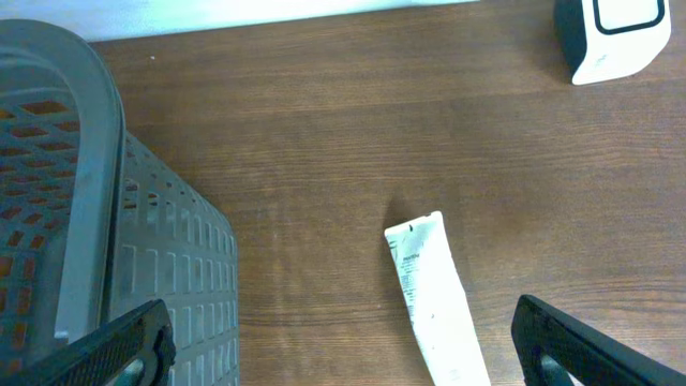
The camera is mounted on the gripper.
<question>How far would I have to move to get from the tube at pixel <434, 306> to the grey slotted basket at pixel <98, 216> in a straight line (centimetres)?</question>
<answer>30.5</answer>
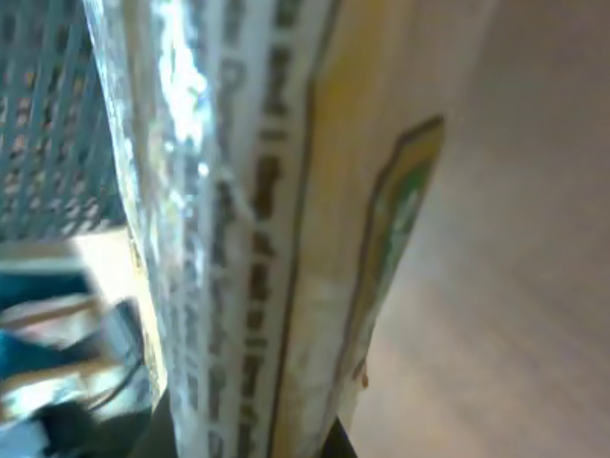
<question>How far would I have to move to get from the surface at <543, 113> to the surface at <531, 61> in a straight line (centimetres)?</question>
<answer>3.4</answer>
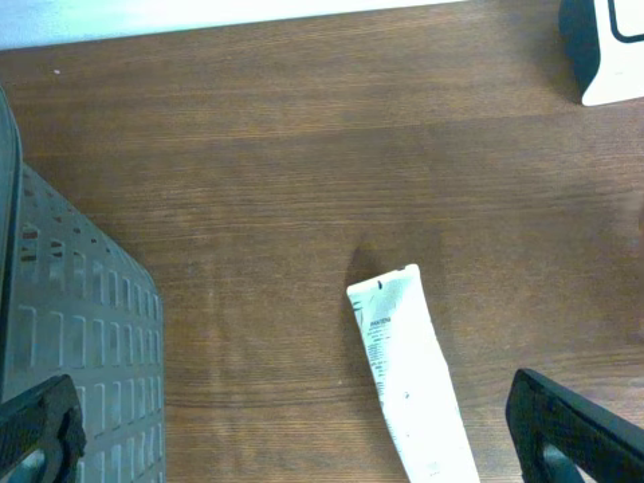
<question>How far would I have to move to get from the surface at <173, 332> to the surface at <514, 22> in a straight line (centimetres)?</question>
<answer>48.6</answer>
